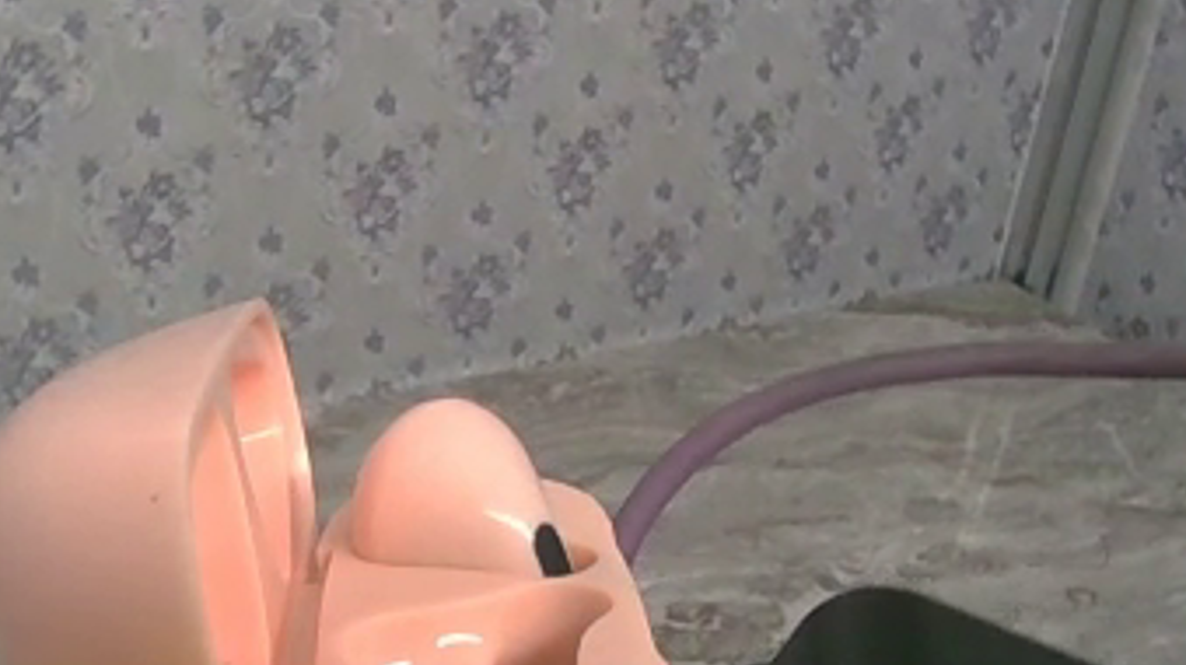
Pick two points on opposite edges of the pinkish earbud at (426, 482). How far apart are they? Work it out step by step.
Physical size: about 1.2 cm
Endpoints: (358, 477), (539, 491)
Apparent size = sqrt((539 - 358)^2 + (491 - 477)^2) = 182 px
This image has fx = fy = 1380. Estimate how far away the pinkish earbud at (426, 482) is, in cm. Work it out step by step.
Distance = focal length * physical size / apparent size = 1380 * 1.2 / 182 = 9.1 cm
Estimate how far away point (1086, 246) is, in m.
0.91
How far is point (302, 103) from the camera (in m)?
0.65
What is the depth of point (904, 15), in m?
0.80
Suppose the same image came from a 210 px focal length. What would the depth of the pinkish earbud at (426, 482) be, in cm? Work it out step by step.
Distance = focal length * physical size / apparent size = 210 * 1.2 / 182 = 1.4 cm
